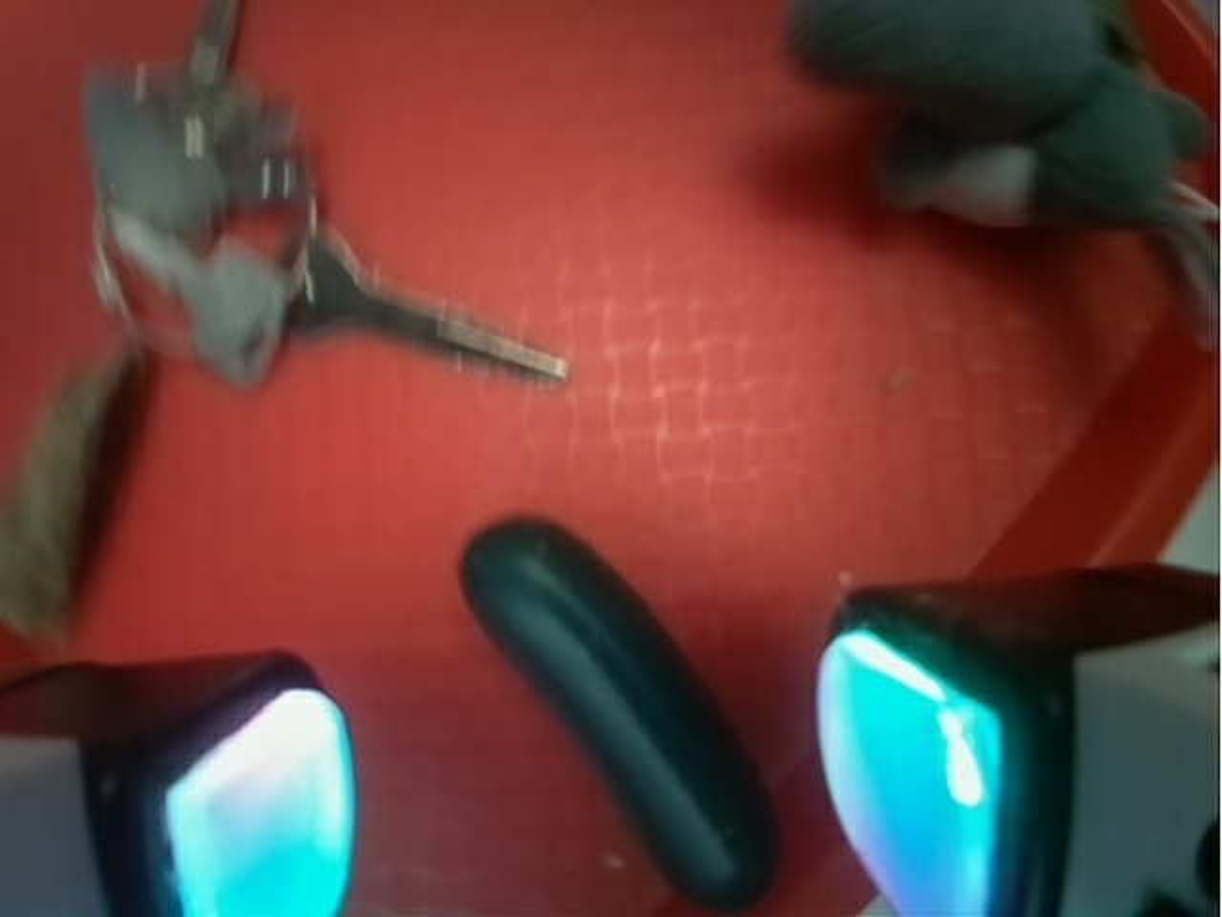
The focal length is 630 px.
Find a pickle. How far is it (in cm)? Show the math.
Location: (621, 709)
Edges: (580, 744), (689, 665)
Size in pixels = √((689 - 580)² + (744 - 665)²) = 135 px
True size ≈ 2.1 cm
Depth = focal length · true size / size in pixels = 630 · 2.1 / 135 = 9.8 cm
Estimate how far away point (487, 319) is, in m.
0.12
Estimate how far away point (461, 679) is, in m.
0.12
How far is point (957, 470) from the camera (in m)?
0.11
